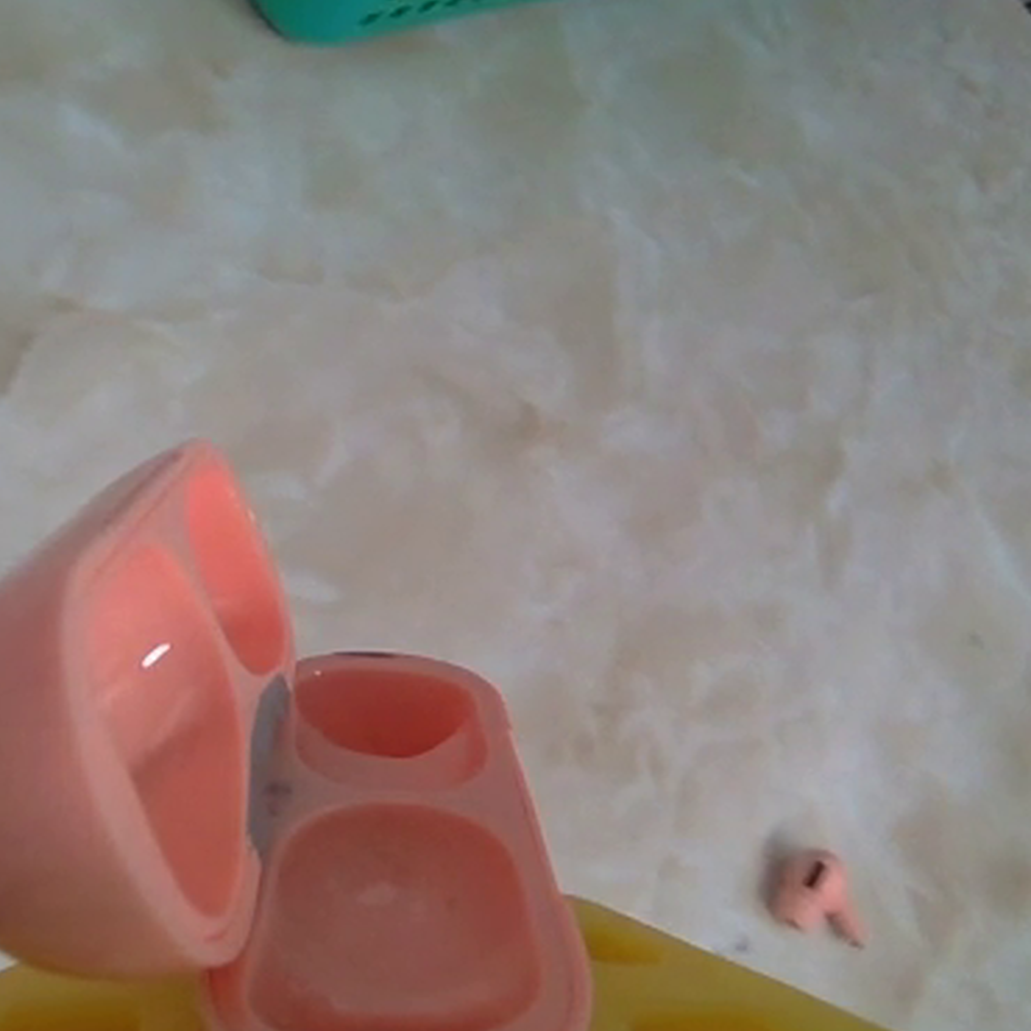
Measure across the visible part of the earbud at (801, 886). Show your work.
True size ≈ 2.2 cm
Endpoints: (775, 879), (850, 901)
Size in pixels = √((850 - 775)² + (901 - 879)²) = 78 px
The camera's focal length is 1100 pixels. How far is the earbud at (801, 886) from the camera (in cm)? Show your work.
Distance = focal length · true size / size in pixels = 1100 · 2.2 / 78 = 31.0 cm
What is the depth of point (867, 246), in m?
0.398
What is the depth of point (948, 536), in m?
0.371
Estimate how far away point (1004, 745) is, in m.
0.354
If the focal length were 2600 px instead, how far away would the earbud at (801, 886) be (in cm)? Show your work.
Distance = focal length · true size / size in pixels = 2600 · 2.2 / 78 = 73.3 cm
